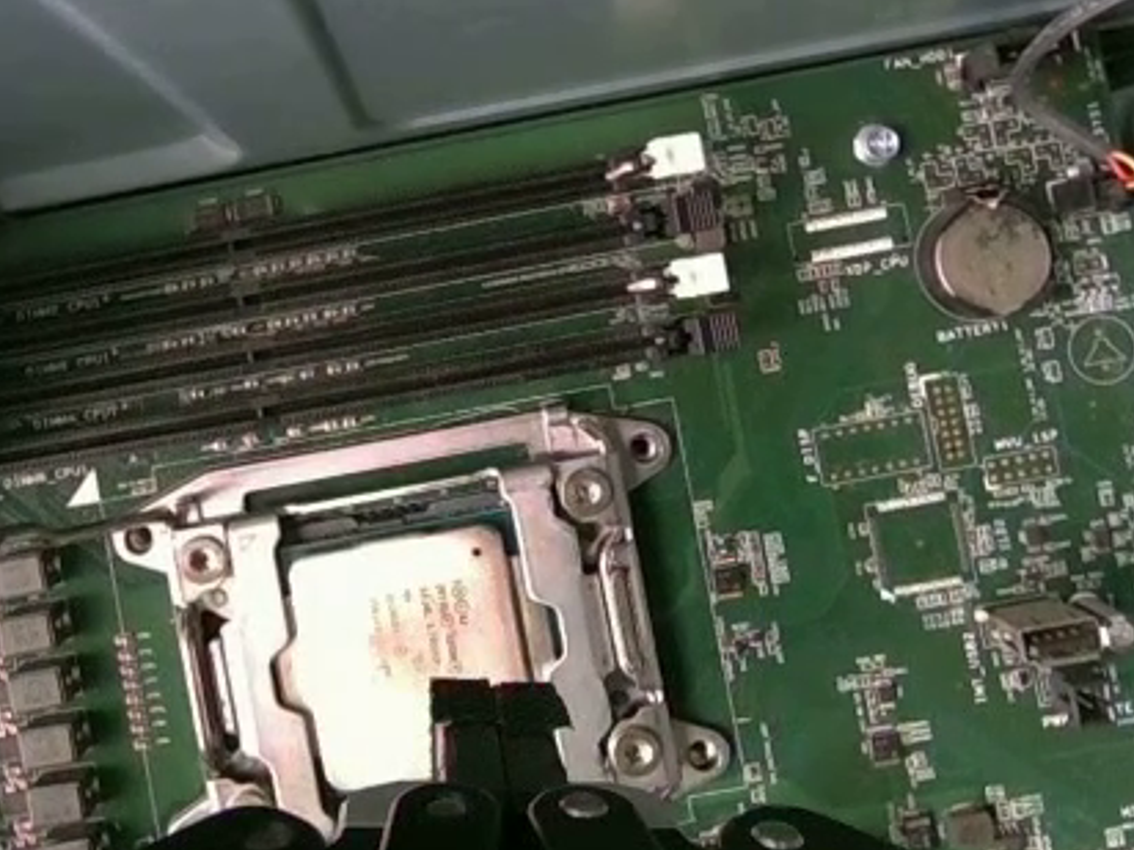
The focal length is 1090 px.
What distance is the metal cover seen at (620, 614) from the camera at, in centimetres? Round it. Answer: 19 cm
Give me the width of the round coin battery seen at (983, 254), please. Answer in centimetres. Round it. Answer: 2 cm
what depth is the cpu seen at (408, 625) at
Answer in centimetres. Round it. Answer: 19 cm
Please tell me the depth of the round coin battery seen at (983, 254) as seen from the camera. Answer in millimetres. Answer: 190 mm
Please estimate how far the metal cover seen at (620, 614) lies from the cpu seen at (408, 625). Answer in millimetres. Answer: 37 mm
